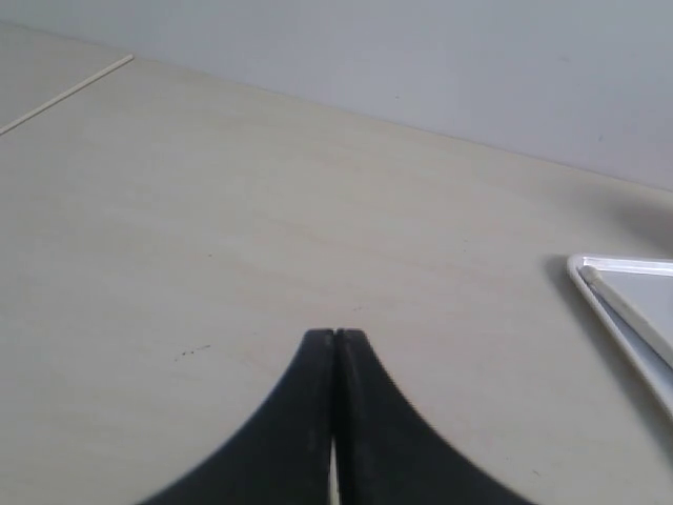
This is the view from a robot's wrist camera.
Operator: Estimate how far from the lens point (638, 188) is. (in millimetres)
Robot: 684 millimetres
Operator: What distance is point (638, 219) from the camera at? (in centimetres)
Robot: 61.2 centimetres
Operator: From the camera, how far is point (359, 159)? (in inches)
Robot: 23.7 inches
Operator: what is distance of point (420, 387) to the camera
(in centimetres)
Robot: 34.7 centimetres
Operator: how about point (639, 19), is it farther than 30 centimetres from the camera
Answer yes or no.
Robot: Yes
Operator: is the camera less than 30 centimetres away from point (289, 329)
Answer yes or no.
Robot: No
